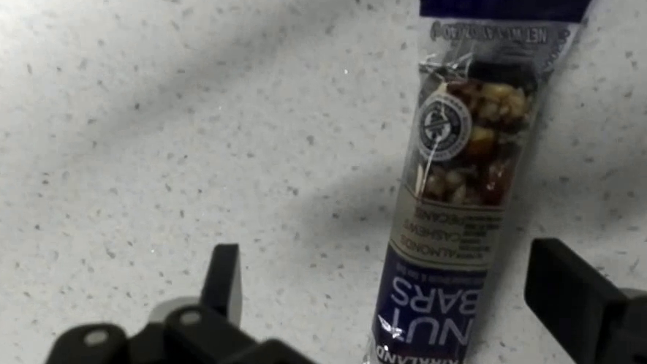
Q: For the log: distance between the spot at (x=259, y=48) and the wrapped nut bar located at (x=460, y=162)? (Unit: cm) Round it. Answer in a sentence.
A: The wrapped nut bar located at (x=460, y=162) lies at a distance from the spot at (x=259, y=48) of about 7cm.
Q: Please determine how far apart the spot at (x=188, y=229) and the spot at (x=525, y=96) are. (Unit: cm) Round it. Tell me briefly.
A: Straight-line distance, the spot at (x=188, y=229) to the spot at (x=525, y=96): 13cm.
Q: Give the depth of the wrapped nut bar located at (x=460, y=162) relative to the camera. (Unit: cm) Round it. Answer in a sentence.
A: In this image, the depth of the wrapped nut bar located at (x=460, y=162) is roughly 16cm.
